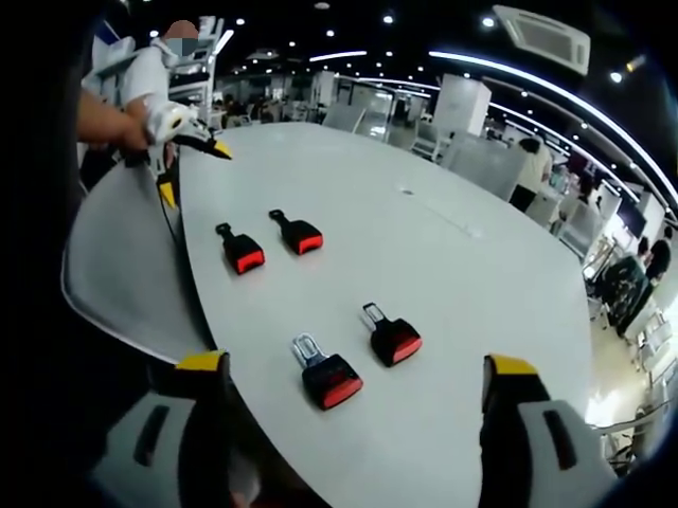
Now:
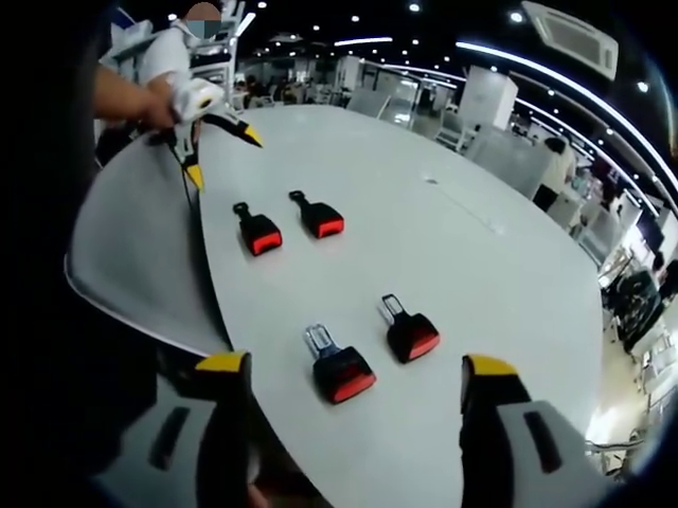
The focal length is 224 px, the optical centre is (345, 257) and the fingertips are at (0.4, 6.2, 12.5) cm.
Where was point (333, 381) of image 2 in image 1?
[321, 388]
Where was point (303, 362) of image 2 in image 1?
[292, 372]
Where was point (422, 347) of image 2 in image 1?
[405, 350]
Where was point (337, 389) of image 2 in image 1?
[326, 396]
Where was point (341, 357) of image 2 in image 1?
[327, 364]
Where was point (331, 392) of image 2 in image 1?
[320, 398]
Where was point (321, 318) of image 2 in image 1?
[306, 329]
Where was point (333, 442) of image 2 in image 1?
[326, 447]
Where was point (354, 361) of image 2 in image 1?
[340, 368]
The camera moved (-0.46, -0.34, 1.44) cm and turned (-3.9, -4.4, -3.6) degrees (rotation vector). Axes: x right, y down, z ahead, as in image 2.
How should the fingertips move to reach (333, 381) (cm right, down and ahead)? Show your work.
Same point in image 1: (321, 388)
Lens distortion: too large to triangulate
Depth by eye ≈ 18.4 cm
Right of the camera ≈ -1.1 cm
Down from the camera ≈ 11.5 cm
Offset = (right, down, depth) - fingertips = (-1.1, 11.5, 18.4) - (0.4, 6.2, 12.5) = (-1.5, 5.3, 5.9) cm
Between the fingers? no
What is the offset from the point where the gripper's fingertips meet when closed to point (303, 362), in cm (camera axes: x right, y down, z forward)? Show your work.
Same point in image 1: (292, 372)
Lens distortion: too large to triangulate
Depth by eye ≈ 21.5 cm
Right of the camera ≈ -4.4 cm
Down from the camera ≈ 11.1 cm
Offset = (right, down, depth) - fingertips = (-4.4, 11.1, 21.5) - (0.4, 6.2, 12.5) = (-4.8, 4.9, 9.0) cm
Between the fingers? no
